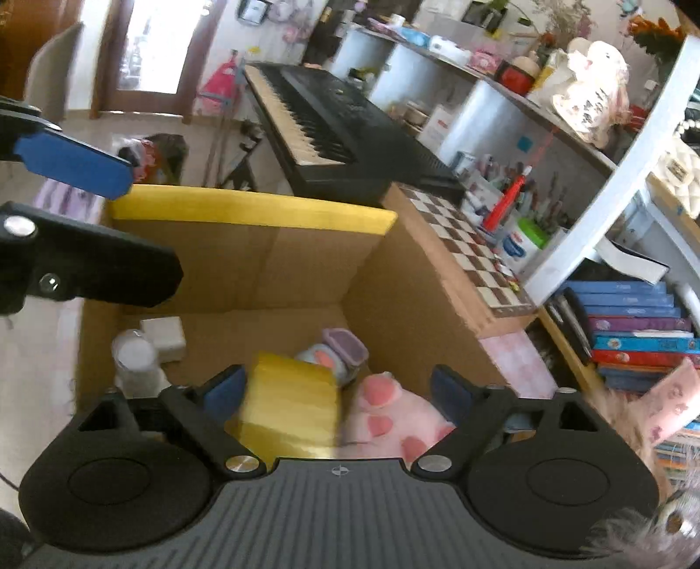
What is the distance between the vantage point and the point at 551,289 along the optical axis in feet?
1.399

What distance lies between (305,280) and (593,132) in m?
0.505

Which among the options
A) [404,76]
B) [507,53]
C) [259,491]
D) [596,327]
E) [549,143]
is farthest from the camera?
[404,76]

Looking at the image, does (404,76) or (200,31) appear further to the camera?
(200,31)

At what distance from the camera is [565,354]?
0.412 metres

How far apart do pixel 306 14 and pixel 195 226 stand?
7.833 feet

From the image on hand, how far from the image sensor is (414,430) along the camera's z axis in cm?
17.5

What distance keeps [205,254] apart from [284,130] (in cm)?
47.1

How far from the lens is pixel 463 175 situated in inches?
28.32

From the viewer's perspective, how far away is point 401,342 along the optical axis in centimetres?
23.9

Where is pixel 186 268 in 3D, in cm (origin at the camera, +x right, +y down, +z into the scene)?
(-10.4, -1.5, 20.6)

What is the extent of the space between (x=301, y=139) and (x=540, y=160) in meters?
0.582

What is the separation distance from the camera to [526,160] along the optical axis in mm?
697

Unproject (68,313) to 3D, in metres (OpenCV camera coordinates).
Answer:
(-0.211, 0.017, 0.190)

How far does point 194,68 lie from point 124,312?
240.3 centimetres

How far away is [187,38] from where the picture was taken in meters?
1.616

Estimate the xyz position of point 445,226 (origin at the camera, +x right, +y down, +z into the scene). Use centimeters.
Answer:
(15.9, -9.8, 46.4)

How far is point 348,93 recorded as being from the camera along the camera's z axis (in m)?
0.874

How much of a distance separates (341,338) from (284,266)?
6.9cm

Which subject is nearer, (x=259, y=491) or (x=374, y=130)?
(x=259, y=491)

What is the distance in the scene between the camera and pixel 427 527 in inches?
1.48

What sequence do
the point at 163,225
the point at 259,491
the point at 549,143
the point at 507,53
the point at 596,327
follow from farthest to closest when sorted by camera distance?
the point at 549,143 → the point at 507,53 → the point at 596,327 → the point at 163,225 → the point at 259,491

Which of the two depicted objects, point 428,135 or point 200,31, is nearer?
point 428,135
